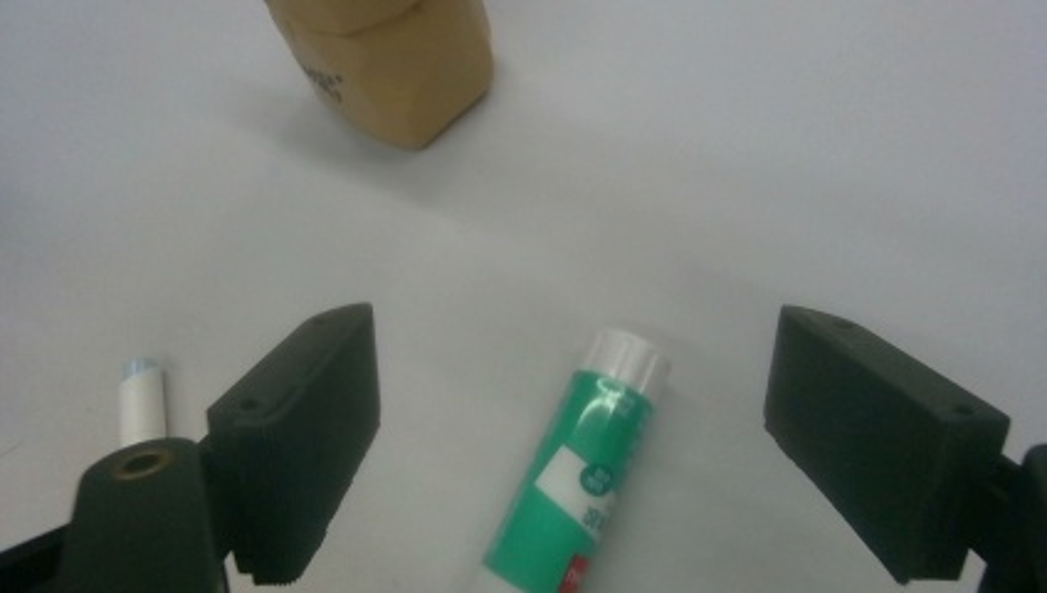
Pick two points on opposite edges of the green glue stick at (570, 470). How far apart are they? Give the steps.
Physical span ≈ 2.3 cm
Edges: (537, 456), (619, 490)
Span in pixels = √((619 − 537)² + (490 − 456)²) = 89 px
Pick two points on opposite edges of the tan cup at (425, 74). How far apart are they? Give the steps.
Physical span ≈ 6.8 cm
Edges: (307, 74), (490, 74)
Span in pixels = 490 − 307 = 183 px
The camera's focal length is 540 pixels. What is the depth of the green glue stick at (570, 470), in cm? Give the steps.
Distance from the camera = focal length × physical span / span in pixels = 540 × 2.3 / 89 = 14.0 cm
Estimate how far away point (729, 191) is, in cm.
19.3
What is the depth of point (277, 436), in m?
0.06
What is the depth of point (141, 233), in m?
0.22
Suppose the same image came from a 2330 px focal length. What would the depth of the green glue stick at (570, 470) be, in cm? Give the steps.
Distance from the camera = focal length × physical span / span in pixels = 2330 × 2.3 / 89 = 60.2 cm
